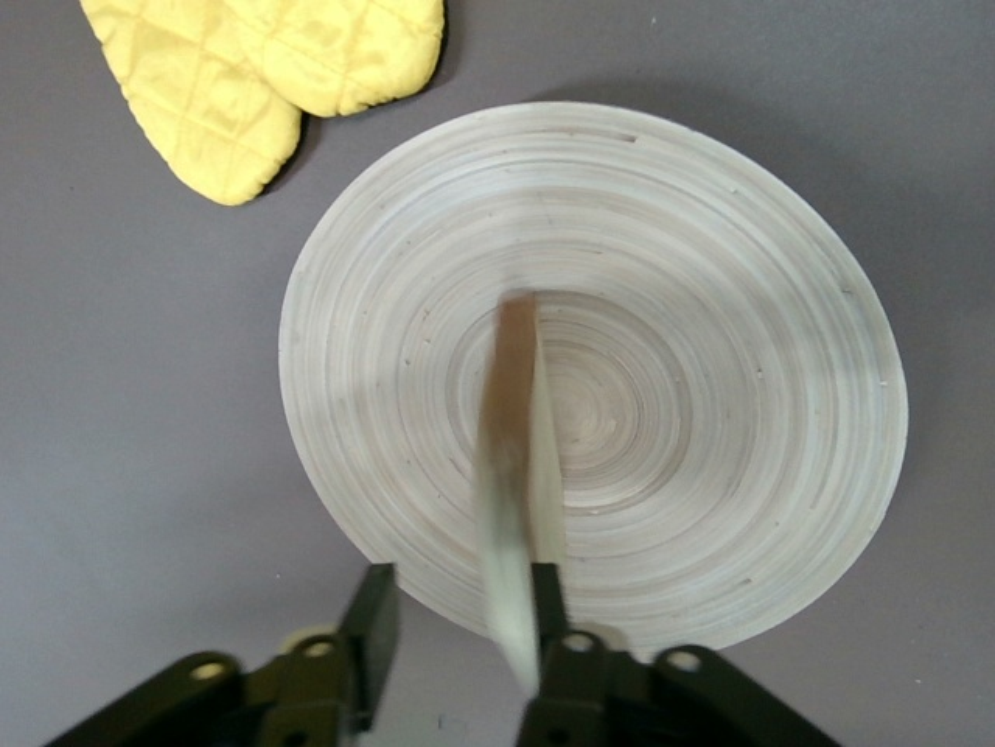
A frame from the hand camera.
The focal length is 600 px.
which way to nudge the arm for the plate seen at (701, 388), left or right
From what I can see, right.
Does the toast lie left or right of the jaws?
It's right for the toast.
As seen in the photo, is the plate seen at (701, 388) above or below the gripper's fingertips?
In the photo, the plate seen at (701, 388) is above the gripper's fingertips.
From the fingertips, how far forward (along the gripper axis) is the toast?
Approx. 0.9 inches.
